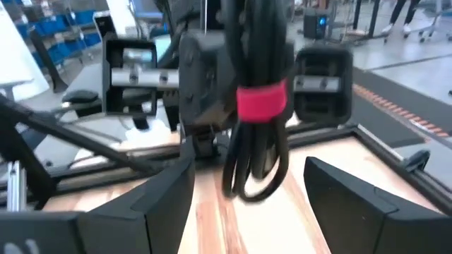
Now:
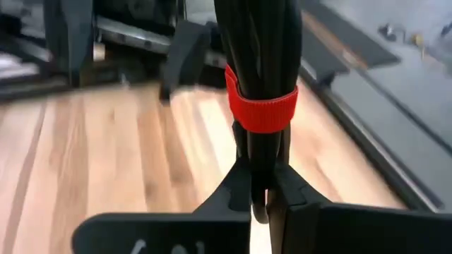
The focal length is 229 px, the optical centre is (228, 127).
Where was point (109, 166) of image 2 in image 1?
out of view
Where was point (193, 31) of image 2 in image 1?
moved
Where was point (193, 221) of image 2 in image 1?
on the gripper
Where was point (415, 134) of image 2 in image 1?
out of view
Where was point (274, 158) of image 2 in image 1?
on the gripper
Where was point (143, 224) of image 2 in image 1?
on the gripper
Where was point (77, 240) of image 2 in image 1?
on the gripper
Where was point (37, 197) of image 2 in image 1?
out of view
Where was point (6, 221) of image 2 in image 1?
out of view
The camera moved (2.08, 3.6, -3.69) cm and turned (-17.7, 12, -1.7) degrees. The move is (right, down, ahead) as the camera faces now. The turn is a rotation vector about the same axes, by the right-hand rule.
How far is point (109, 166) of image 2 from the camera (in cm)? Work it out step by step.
In image 1: out of view, so can't triangulate
Depth ≈ 39.7 cm
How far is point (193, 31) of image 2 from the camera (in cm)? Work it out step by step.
In image 1: it moved, so can't triangulate
Depth ≈ 16.7 cm
